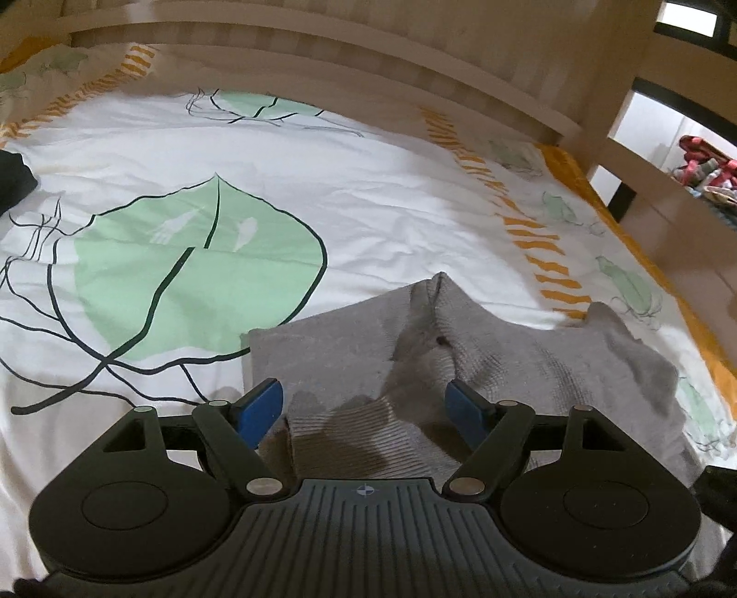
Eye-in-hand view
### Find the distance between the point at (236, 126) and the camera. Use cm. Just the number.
38.6

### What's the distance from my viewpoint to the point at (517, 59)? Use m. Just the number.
0.807

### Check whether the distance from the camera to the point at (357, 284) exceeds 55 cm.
No.

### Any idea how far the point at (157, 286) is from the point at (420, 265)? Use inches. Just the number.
9.0

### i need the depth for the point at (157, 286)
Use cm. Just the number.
19.8

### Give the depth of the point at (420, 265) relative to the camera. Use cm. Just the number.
32.3

